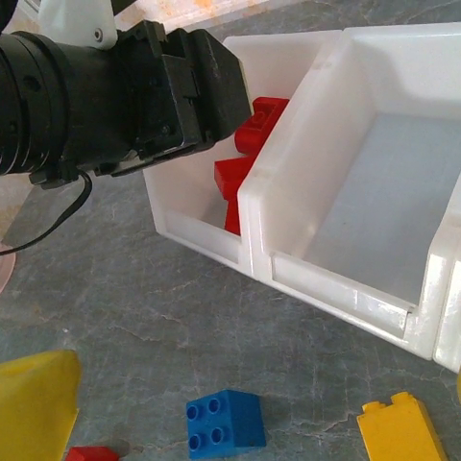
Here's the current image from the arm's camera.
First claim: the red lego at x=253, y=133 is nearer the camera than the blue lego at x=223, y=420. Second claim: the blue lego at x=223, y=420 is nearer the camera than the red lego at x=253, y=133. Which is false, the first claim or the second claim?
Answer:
the first claim
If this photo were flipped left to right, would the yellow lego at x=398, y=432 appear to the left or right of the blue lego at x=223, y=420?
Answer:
left
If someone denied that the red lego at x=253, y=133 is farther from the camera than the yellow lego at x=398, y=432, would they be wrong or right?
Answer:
wrong
